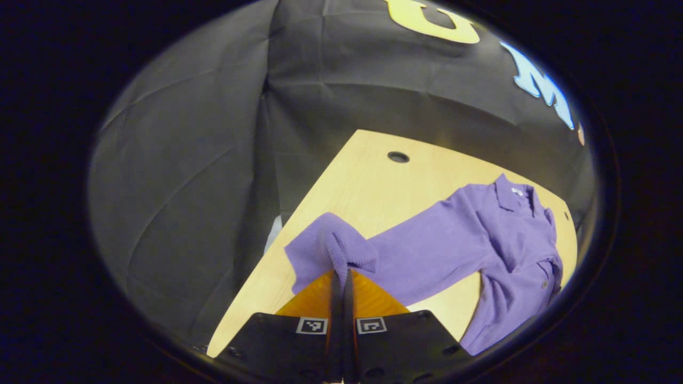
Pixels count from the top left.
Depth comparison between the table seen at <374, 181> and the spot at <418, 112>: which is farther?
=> spot at <418, 112>
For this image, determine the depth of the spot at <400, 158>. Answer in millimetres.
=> 413
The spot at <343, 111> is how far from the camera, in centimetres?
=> 55.3
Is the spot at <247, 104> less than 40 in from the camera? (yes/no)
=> yes
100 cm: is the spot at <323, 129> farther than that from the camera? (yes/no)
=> no
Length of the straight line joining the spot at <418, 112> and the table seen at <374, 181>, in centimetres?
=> 33.8
